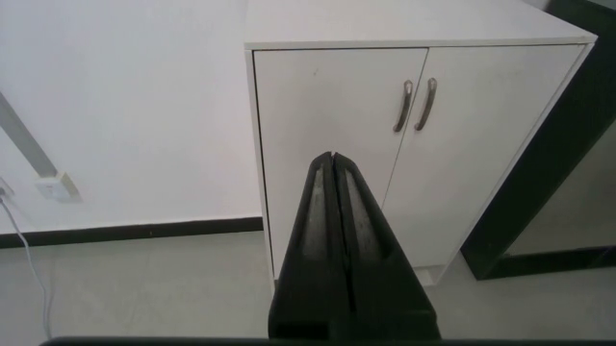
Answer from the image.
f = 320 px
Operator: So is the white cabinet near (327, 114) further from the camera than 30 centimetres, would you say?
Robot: Yes
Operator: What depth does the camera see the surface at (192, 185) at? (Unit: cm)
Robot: 85 centimetres
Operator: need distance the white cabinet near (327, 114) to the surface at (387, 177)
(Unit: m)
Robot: 0.19 metres
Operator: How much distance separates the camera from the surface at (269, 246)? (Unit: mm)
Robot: 632 millimetres
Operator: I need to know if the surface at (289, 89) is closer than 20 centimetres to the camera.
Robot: No
